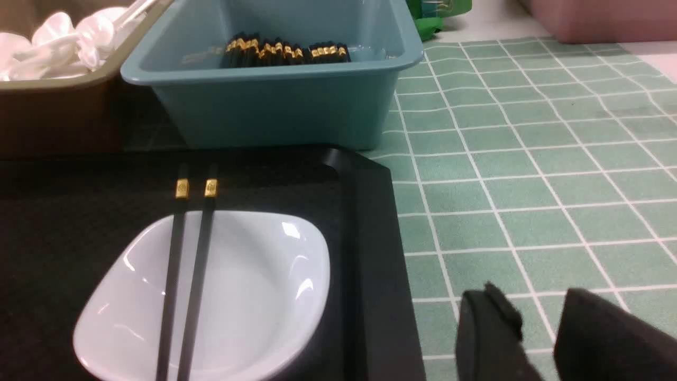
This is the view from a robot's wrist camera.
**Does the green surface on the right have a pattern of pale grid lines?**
Yes, it does.

**How far from the spot at column 99, row 169 is the plate seen at column 248, row 297 in inches? No need to be exact. Tell me briefly.**
About 8 inches apart.

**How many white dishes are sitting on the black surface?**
There is one white dish on the black surface.

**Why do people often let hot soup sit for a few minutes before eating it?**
They let it cool so that it doesn't burn their mouth.

**Okay, how far behind the spot at column 468, row 354 does the spot seen at column 502, row 200 sit in inches? No need to be exact. Tell me briefly.**
Estimated 11 inches.

**depth check: the spot at column 108, row 215 vs the plate seen at column 248, row 297, which is farther
Answer in a sentence.**
The spot at column 108, row 215 is deeper.

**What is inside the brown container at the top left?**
White spoon-like utensils.

**closer to camera: the spot at column 99, row 169 or the spot at column 489, row 56? Tell me briefly.**
Should be the spot at column 99, row 169.

